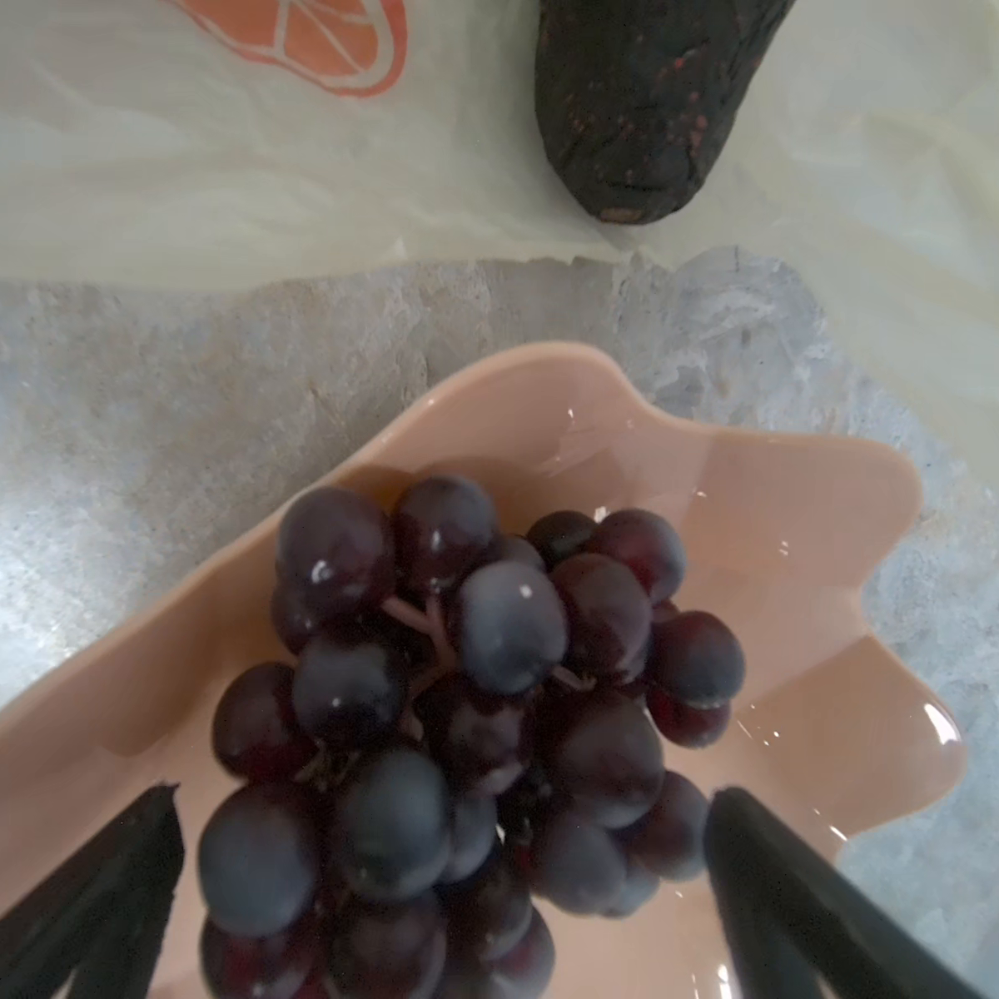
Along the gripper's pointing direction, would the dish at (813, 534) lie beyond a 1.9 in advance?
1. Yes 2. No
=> 1.
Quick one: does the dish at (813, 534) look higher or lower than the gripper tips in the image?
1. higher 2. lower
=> 1.
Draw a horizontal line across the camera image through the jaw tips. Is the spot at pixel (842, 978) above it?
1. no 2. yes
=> 1.
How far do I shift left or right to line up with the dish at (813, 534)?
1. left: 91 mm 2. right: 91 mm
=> 2.
